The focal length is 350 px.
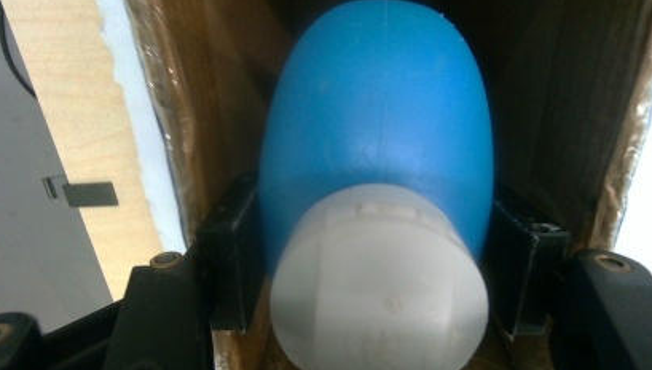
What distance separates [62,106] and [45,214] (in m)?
1.122

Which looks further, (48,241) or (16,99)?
(48,241)

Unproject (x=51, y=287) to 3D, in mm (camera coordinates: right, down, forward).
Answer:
(-982, 368, 1243)

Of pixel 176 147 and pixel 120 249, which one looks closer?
pixel 176 147

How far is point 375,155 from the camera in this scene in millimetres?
71

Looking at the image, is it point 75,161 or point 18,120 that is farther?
point 18,120

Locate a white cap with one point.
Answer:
(377,190)

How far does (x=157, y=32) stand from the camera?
69 millimetres

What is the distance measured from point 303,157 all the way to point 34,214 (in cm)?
142.0

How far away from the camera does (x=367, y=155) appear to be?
0.071 m

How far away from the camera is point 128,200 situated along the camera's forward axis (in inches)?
11.80

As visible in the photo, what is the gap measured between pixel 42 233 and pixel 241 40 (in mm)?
1404

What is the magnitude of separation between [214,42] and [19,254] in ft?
5.020

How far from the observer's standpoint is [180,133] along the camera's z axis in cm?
7.8

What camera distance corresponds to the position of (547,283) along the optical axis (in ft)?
0.237

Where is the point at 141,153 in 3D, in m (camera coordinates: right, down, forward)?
(-0.140, -0.024, 0.262)

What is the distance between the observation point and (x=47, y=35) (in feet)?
0.817

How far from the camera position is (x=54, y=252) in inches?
46.54
